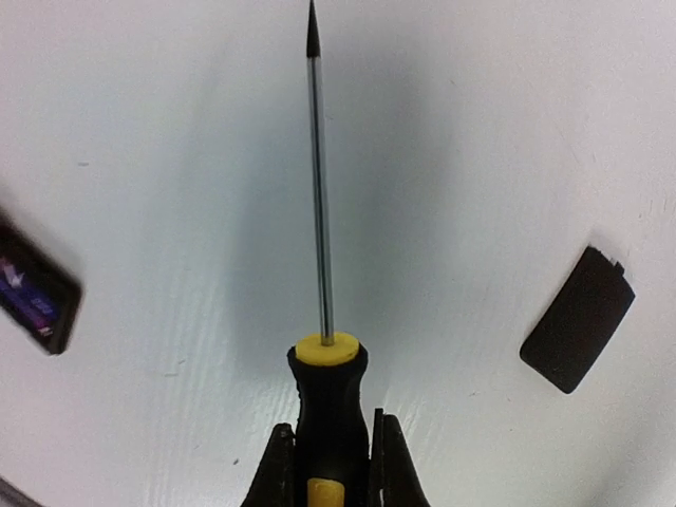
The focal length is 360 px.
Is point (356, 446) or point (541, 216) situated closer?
point (356, 446)

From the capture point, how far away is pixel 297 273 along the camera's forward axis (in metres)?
0.130

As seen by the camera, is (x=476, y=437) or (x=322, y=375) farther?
(x=476, y=437)

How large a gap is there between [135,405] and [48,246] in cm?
8.1

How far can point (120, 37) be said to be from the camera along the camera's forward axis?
12.0 centimetres

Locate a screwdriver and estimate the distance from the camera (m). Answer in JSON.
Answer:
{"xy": [326, 390], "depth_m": 0.076}

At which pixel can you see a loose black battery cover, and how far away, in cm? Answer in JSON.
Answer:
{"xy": [577, 319], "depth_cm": 12.7}

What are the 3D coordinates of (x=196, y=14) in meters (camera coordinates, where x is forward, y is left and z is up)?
(0.119, 0.055, 0.098)

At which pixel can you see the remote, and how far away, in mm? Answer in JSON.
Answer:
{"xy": [36, 295], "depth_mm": 121}

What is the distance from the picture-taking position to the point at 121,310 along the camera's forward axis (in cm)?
13.2

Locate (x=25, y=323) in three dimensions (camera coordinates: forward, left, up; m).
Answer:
(0.122, 0.137, -0.031)

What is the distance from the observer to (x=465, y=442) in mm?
137

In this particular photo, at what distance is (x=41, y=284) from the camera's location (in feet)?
0.396

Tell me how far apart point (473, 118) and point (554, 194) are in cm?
4.5

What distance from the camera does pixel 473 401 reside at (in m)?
0.135

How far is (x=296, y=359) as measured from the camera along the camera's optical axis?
82mm

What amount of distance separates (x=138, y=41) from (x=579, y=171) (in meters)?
0.193

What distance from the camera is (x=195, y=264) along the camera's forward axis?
13.0 centimetres

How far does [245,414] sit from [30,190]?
0.141 meters
